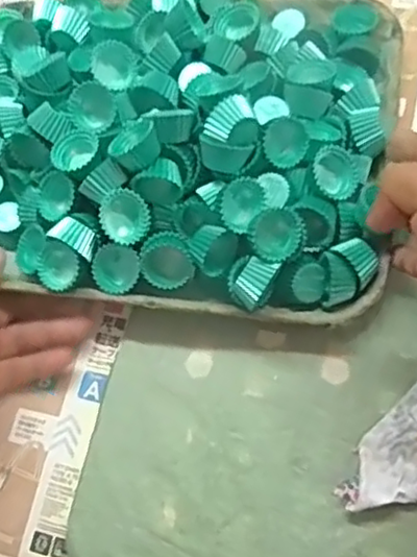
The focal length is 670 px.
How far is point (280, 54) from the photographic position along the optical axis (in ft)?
1.62

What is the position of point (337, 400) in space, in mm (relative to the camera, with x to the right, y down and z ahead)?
(81, 77, 422)

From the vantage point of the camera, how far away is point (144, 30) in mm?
494

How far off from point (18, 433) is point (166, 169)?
0.20m

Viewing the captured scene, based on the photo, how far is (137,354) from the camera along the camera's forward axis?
1.479 feet

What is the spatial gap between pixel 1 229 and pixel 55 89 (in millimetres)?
104

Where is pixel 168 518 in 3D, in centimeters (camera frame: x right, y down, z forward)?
(-2.5, 15.0, 40.4)

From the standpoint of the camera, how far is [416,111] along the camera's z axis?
0.50 m

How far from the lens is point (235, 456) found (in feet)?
1.36

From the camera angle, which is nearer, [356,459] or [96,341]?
[356,459]

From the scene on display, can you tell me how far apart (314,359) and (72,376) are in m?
0.16

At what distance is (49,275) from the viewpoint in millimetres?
441

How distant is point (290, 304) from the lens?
17.01 inches

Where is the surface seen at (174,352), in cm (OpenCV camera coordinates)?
(-2.3, 5.0, 44.9)

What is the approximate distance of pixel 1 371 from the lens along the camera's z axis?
44.6 cm

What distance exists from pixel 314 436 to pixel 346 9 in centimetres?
31.3

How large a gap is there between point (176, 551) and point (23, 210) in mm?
248

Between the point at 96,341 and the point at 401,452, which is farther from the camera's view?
the point at 96,341

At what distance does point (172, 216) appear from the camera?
1.463ft

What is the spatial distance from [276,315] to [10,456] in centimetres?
19.9

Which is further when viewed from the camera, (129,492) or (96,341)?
(96,341)
